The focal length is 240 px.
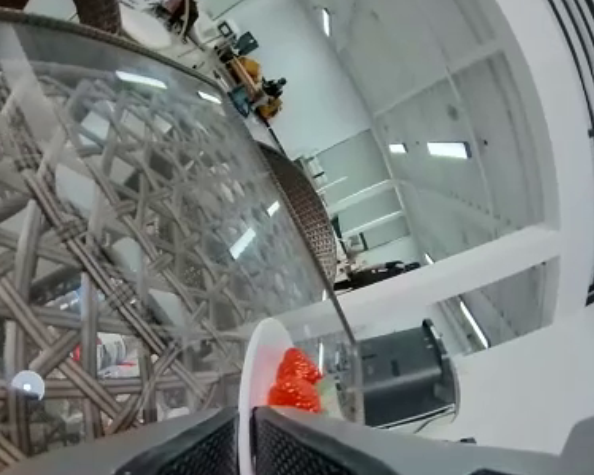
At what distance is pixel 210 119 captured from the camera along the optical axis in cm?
29.2

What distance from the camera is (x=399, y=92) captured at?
3760mm

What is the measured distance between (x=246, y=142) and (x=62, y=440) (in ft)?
1.338

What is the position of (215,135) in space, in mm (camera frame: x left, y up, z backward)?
(96, 130, -286)

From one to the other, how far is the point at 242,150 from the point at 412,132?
4682mm

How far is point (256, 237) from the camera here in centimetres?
27.0

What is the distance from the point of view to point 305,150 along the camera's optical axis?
5.621 m

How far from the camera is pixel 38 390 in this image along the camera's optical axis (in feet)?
0.131

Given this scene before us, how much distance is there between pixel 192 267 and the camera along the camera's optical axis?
0.502 ft

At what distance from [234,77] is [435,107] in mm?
3680

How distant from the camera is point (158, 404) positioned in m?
0.081

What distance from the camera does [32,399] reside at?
0.036 m

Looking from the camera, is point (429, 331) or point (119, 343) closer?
point (119, 343)

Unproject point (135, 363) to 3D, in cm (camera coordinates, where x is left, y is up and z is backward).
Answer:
(7.3, -5.6, -8.3)

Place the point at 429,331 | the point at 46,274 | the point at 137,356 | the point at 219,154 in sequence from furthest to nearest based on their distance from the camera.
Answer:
the point at 429,331, the point at 219,154, the point at 137,356, the point at 46,274

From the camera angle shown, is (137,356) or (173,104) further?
(173,104)

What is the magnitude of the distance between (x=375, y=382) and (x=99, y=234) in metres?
1.503

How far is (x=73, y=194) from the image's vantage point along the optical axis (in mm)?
89

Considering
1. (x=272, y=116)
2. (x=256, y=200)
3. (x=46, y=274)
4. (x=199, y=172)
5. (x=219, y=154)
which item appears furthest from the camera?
(x=272, y=116)

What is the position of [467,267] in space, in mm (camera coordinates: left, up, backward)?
(-1237, -164, -1613)

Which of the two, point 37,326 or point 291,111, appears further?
point 291,111

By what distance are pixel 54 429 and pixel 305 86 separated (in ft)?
20.210

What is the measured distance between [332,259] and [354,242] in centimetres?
528.2
